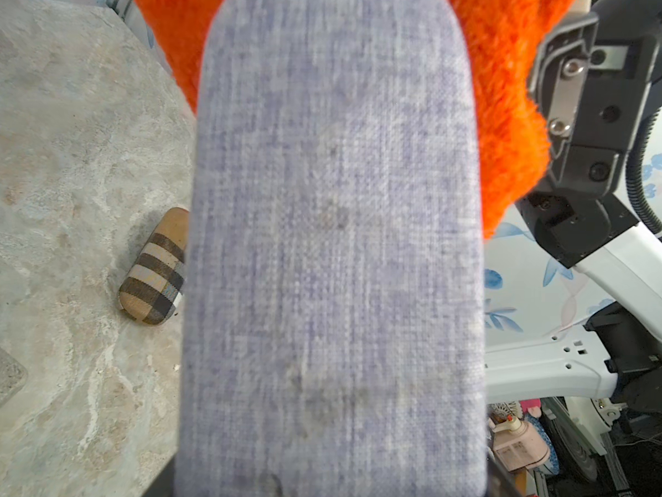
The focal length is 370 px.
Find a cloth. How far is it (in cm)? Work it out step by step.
Pixel: (332, 454)
Edges: (186, 255), (482, 255)
Size in pixels = 482 − 186 = 296 px
Actual size ≈ 5.5 cm
Distance from the camera = focal length × actual size / size in pixels = 370 × 5.5 / 296 = 6.9 cm
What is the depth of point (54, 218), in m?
0.40
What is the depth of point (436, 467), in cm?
6.7
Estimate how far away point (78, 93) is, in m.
0.52
